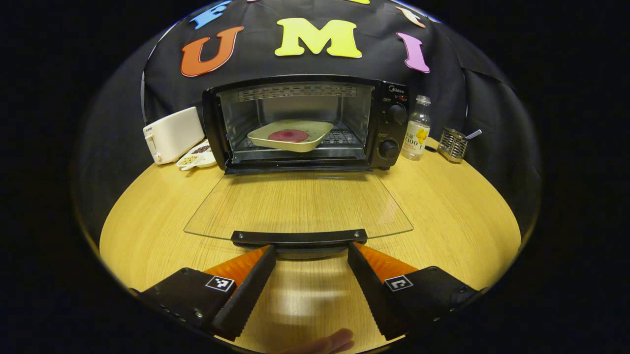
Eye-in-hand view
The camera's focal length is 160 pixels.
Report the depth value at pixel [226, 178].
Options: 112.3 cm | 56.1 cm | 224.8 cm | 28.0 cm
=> 28.0 cm
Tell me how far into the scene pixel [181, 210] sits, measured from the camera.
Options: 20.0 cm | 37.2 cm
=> 20.0 cm
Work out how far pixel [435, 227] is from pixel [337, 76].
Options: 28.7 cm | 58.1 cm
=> 28.7 cm
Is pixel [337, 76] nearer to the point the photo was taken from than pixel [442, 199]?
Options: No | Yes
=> Yes
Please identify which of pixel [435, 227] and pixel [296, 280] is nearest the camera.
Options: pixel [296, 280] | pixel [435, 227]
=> pixel [296, 280]
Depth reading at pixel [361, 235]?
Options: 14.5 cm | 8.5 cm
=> 14.5 cm
